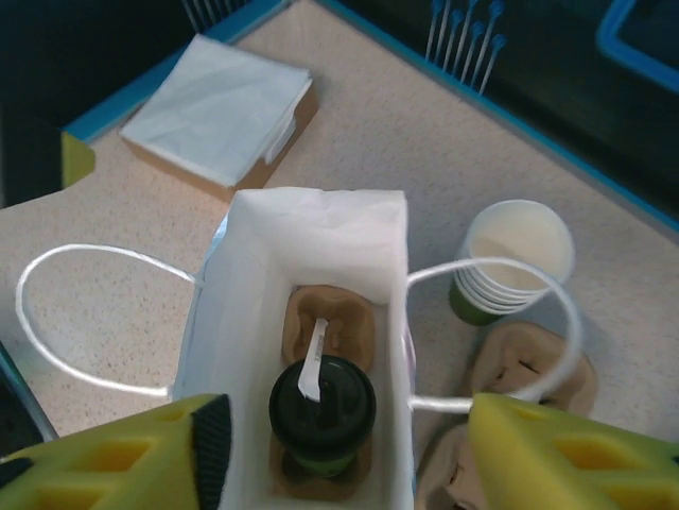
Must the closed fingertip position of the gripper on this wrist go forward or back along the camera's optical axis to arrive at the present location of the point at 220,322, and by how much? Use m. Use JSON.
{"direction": "forward", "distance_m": 0.198}

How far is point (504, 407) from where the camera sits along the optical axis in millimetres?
79

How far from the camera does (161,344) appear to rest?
51.4 cm

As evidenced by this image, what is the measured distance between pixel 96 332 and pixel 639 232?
713mm

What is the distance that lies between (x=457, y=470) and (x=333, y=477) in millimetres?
121

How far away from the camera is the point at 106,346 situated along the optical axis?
0.52m

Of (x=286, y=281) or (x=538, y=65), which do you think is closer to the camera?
(x=286, y=281)

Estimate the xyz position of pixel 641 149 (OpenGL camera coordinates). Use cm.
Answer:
(38.1, 13.9, -52.1)

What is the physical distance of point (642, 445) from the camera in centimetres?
6.5

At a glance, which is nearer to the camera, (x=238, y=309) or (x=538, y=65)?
(x=238, y=309)

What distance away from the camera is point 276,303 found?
0.41 metres

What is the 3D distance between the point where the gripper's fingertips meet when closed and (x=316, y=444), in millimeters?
246

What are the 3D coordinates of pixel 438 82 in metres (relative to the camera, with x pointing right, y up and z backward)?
(0.155, 0.281, -0.657)

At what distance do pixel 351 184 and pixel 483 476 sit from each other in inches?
20.67

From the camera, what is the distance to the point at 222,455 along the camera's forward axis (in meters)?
0.09

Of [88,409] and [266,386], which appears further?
[88,409]

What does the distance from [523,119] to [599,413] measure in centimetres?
41.3

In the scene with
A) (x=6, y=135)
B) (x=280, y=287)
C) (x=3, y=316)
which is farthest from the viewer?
(x=3, y=316)

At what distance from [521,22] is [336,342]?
465 millimetres

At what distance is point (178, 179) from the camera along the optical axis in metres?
0.61

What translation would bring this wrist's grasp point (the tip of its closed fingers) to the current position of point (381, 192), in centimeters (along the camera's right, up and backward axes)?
(2.5, 7.7, -17.5)

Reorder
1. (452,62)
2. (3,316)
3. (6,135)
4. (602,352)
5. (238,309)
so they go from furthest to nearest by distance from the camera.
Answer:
(452,62) > (3,316) > (602,352) > (238,309) > (6,135)

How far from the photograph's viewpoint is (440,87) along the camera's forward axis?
2.132 feet

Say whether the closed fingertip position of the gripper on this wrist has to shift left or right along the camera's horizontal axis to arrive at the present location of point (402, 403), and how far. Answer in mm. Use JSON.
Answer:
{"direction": "right", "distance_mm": 32}

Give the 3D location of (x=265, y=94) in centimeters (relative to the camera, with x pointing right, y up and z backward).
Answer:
(-10.6, 23.2, -58.3)

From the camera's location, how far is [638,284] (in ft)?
1.67

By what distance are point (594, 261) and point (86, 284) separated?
2.180 feet
